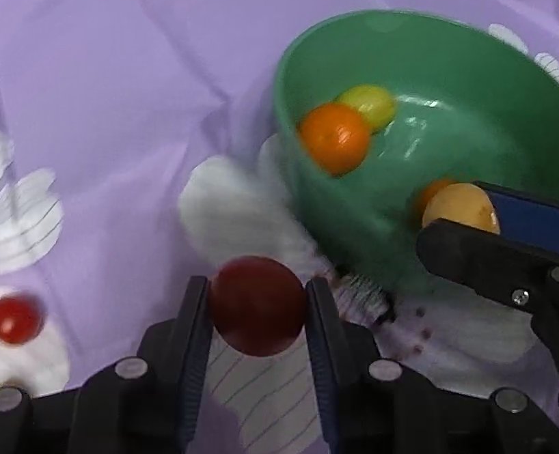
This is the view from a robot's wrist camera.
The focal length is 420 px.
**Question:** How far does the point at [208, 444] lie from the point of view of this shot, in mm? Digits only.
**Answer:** 178

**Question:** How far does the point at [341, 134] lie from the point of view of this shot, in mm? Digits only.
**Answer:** 239

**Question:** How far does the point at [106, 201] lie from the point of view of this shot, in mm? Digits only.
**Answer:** 217

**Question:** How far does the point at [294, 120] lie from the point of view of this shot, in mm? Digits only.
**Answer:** 230

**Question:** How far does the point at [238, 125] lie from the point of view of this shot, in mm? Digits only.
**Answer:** 278

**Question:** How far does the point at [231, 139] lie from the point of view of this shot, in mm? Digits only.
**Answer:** 265

